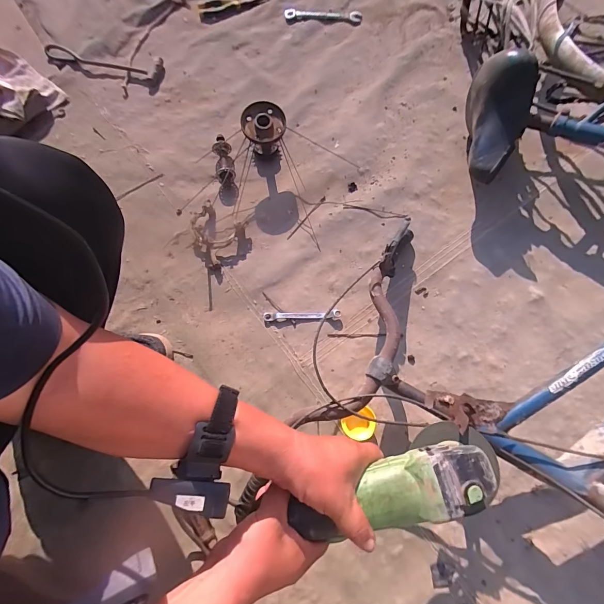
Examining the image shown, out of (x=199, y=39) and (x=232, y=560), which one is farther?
(x=199, y=39)

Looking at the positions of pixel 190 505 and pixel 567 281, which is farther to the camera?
pixel 567 281

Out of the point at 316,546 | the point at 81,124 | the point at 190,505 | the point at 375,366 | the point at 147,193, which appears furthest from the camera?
the point at 81,124

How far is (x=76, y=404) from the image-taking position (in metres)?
0.260

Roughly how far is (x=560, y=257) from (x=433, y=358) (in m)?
0.323

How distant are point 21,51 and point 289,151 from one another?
771 mm

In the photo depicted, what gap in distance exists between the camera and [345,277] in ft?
2.112

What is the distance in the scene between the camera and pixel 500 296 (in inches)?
24.10

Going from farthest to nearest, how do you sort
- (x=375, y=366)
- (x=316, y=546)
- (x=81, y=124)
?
(x=81, y=124) → (x=375, y=366) → (x=316, y=546)

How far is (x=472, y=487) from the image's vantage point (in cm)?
34.6

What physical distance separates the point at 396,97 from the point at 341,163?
0.209 meters

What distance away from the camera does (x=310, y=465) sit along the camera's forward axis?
0.326 m

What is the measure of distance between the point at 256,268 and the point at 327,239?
152 millimetres

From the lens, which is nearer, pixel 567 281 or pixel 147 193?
pixel 567 281

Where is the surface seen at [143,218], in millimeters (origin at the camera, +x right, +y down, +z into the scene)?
(-331, -175, 700)

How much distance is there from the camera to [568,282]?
618 mm

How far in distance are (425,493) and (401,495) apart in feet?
0.077

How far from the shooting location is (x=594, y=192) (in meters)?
0.669

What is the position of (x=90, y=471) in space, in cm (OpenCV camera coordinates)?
(-34.4, 27.6, 54.5)

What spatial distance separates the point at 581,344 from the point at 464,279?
0.719ft

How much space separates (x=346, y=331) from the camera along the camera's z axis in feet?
1.989

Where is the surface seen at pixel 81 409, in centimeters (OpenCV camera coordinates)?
(-17.2, 8.4, 26.2)

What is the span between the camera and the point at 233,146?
76.4cm
